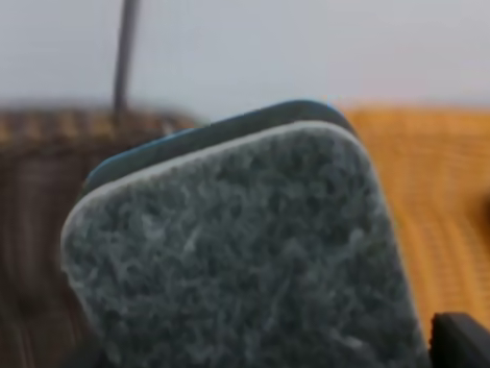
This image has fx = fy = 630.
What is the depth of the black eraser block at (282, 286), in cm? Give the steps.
True size: about 4.9 cm
Edges: (99, 338), (398, 254)
Size in pixels = sqrt((398 - 99)^2 + (338 - 254)^2) = 311 px
Depth = focal length * true size / size in pixels = 630 * 4.9 / 311 = 9.9 cm
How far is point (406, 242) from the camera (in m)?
0.348
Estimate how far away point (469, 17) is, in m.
0.327
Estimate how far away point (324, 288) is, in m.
0.102
